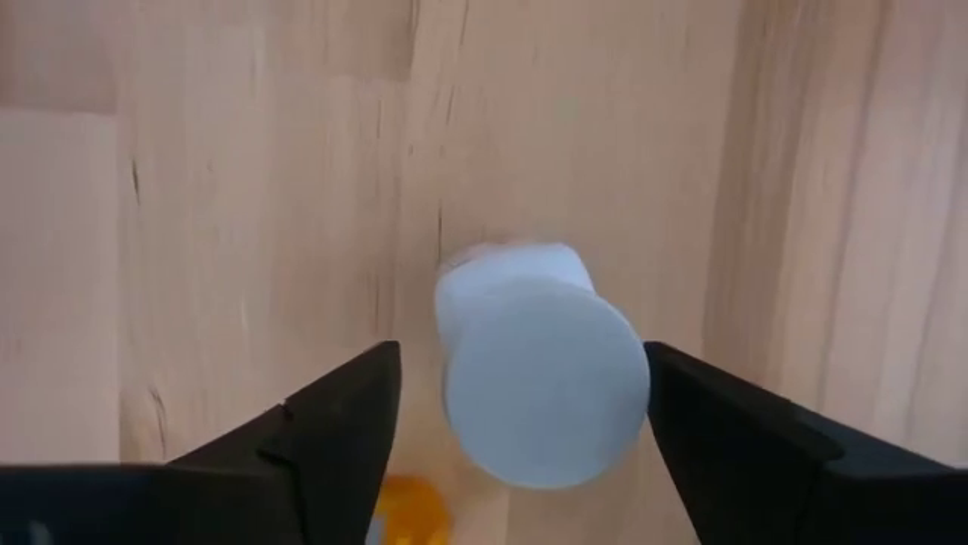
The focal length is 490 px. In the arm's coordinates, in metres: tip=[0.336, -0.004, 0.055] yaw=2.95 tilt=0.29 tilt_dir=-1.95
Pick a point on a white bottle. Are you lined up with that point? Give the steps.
White bottle: pixel (546, 371)
Spot straight below the gripper: (527, 358)
Gap right in the image ≈ 0.002 m
Gap up in the image ≈ 0.001 m
Image right, in the arm's axes = (cos(yaw), sin(yaw)) = (cos(2.95), sin(2.95)) = (-0.982, 0.190)
Image up, in the arm's axes = (-sin(yaw), cos(yaw)) = (-0.190, -0.982)
Move = gap right · image right + gap up · image up = 0.002 · (-0.982, 0.190) + 0.001 · (-0.190, -0.982) = (-0.002, -0.001) m
New position = tip + move = (0.336, -0.004) + (-0.002, -0.001) = (0.334, -0.005) m
Distance to move = √((-0.002)² + (-0.001)²) = 0.002 m
Lined up (within 0.02 m)? 0.002 < 0.02, so yes
